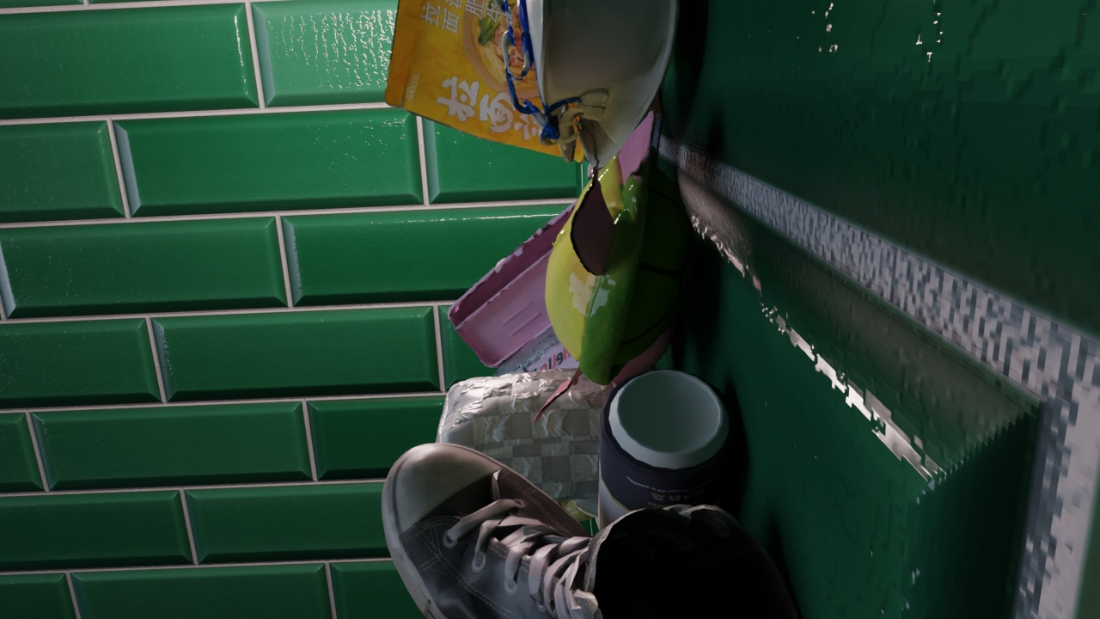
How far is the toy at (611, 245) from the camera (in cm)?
47.3
